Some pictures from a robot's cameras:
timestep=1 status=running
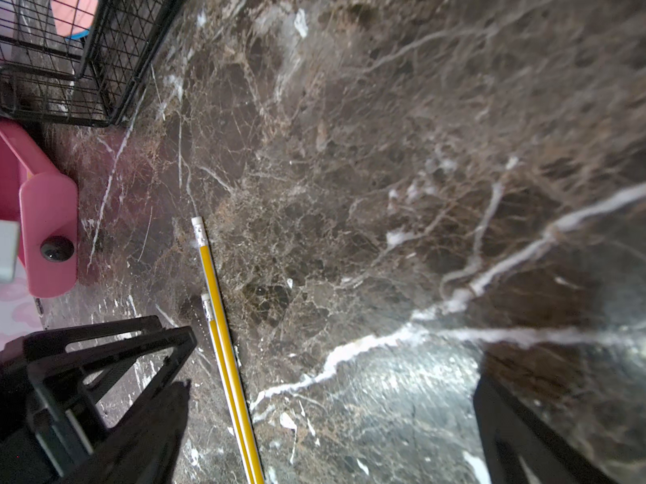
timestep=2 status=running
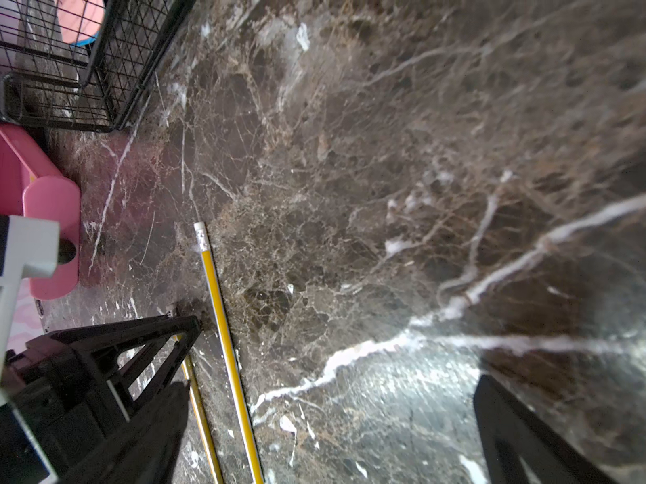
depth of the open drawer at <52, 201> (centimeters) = 30.8
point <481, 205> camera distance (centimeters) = 10.1
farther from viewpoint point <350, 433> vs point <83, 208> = point <83, 208>
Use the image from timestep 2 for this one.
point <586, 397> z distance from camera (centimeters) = 9.3
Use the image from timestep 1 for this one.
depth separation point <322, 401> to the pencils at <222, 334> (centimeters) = 3.3
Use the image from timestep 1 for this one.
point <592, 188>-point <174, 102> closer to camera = point <592, 188>
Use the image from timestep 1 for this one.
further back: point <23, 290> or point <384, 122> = point <23, 290>
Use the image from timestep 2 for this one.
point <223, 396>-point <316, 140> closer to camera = point <316, 140>
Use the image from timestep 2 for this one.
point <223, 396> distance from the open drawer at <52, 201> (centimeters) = 29.8
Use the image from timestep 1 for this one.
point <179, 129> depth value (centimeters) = 19.0
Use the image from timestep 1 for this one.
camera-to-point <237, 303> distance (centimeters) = 18.6
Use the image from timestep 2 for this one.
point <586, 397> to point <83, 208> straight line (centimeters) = 46.1
